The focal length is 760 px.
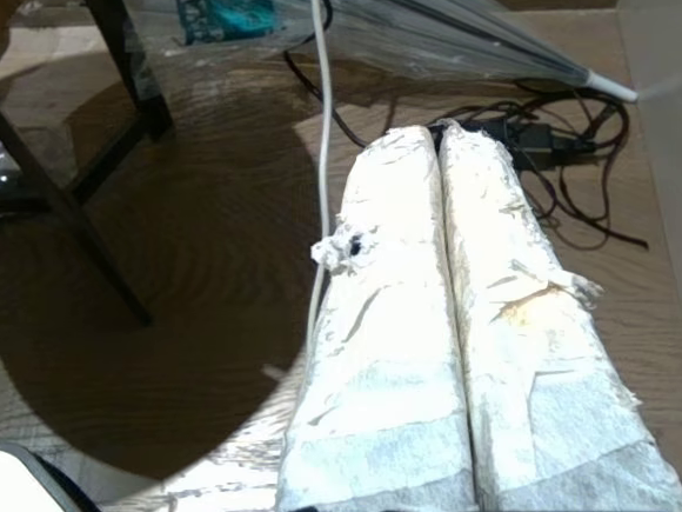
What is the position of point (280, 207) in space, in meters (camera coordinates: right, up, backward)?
(-0.068, 0.055, -0.846)

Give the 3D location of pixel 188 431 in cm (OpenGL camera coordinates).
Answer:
(-14.6, -16.7, -74.6)

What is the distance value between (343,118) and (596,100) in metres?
0.289

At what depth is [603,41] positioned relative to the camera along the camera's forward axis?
2.709 feet

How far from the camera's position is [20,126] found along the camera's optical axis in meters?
0.878

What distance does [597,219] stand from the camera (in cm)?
78.2

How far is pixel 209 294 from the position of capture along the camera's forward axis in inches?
31.56

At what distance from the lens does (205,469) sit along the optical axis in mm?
732

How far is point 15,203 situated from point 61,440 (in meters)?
0.248

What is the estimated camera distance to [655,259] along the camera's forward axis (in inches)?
29.58

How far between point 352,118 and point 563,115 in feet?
0.793

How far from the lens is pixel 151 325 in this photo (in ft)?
2.582

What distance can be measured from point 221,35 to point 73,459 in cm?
42.9

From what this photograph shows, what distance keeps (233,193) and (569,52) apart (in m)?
0.408

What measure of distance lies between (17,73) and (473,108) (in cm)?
55.1

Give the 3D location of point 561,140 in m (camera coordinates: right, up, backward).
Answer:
(0.237, 0.125, -0.803)

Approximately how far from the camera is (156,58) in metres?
0.776

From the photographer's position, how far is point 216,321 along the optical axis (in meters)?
0.789
